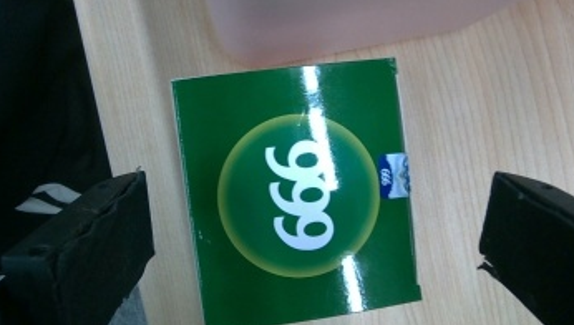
Report the point-to-point distance between the spot at (415,294) and the spot at (525,135). Report lengths in cm. Tell me briefly.

Around 14.5cm, point to point.

How far does the green box seen at (294,193) lie from the point of view of this shot, in cm? Tell me briefly.

I'd estimate 12.1cm.

Distance from camera: which is greater, the spot at (2,35) or the spot at (525,135)? Tell me briefly.

Probably the spot at (525,135).

Checking: how far is the spot at (221,48) from my camera right now, in cm? Tell me briefly.

About 19.4cm.

What's the camera depth reading for the spot at (281,73), in cm? Tell me briefly.

12.1cm from the camera.

which is nearer, the spot at (334,173) or the spot at (432,227)
Tell me briefly.

The spot at (334,173) is nearer.

At what distance from the camera does the spot at (415,294) appear, in cm? Tell me briefly.

That's 12.6cm.

how far between the green box seen at (294,193) and the spot at (281,73)
Report lengths in cm. Tell me briefly.

roughly 4.0cm

